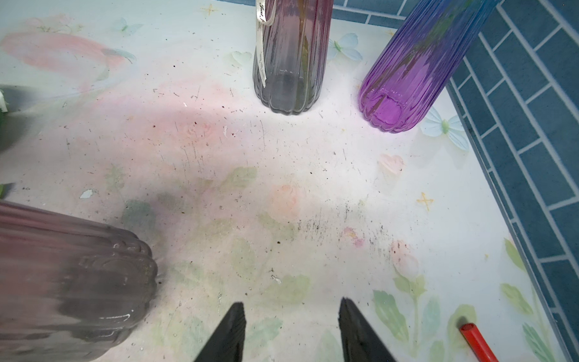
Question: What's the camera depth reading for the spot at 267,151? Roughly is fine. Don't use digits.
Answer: Thirty centimetres

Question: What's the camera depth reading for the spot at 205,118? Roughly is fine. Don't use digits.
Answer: Thirty-one centimetres

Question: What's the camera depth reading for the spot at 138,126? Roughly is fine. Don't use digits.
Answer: Twenty-nine centimetres

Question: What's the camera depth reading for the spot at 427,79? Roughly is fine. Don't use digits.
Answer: Twenty-nine centimetres

